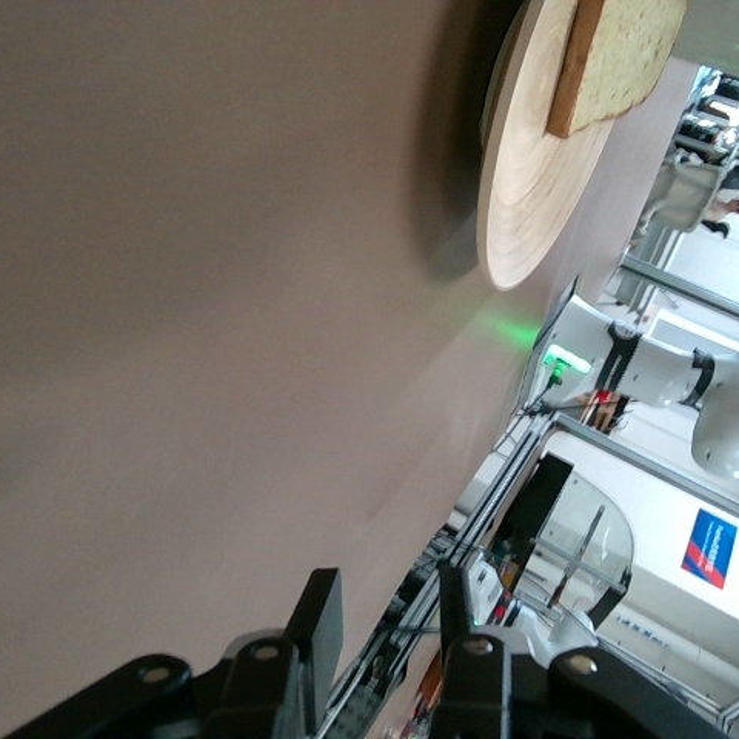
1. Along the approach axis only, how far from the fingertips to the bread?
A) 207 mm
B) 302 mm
B) 302 mm
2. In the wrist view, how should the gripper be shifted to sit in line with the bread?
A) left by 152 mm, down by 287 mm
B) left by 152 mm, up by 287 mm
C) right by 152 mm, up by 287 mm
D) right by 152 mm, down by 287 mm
C) right by 152 mm, up by 287 mm
